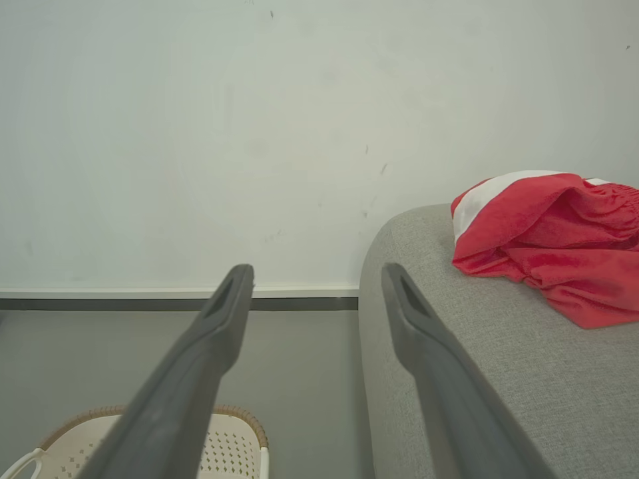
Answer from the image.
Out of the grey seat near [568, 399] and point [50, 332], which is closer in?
The grey seat near [568, 399]
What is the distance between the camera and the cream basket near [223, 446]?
About 43.0 cm
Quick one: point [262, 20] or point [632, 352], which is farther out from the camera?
Point [262, 20]
